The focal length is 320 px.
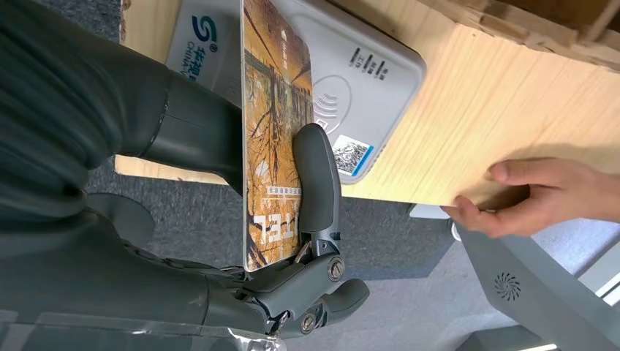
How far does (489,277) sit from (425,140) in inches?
43.52

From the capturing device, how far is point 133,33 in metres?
0.14

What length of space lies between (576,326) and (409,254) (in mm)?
895

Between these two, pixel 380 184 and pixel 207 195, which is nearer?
pixel 380 184

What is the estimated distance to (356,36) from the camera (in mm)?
146

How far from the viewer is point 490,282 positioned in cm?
109.9

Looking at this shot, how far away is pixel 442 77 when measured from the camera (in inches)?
7.96

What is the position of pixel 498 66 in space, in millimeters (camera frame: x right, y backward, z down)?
(129, -211, -76)

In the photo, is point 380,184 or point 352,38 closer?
point 352,38

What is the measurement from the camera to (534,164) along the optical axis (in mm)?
268

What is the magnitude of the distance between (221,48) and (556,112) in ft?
0.88

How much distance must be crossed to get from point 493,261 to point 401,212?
459mm

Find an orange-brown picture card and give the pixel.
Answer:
(269,139)

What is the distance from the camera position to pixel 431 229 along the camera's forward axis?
5.386 feet

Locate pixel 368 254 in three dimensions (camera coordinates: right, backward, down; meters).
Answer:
(0.310, -1.628, 0.385)

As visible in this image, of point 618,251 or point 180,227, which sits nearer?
point 180,227

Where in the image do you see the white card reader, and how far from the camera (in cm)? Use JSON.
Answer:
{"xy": [364, 88], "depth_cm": 16.1}

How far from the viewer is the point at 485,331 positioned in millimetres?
2898

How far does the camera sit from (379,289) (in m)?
1.89
